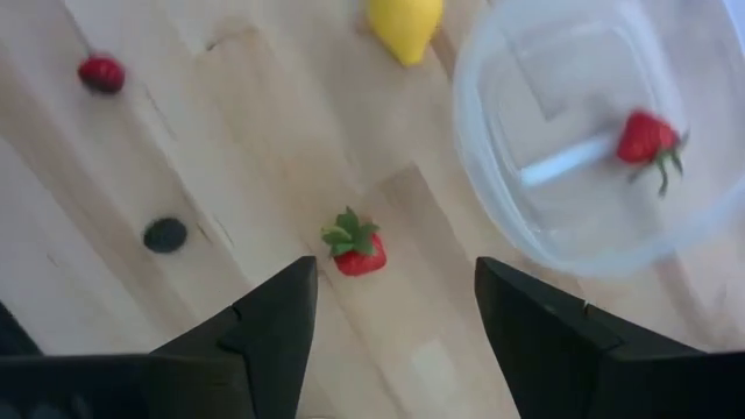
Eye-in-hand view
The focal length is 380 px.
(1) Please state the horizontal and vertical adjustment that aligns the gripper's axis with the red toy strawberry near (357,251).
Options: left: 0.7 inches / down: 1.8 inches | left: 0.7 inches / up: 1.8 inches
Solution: left: 0.7 inches / down: 1.8 inches
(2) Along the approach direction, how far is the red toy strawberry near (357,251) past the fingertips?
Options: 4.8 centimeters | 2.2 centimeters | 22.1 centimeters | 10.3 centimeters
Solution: 10.3 centimeters
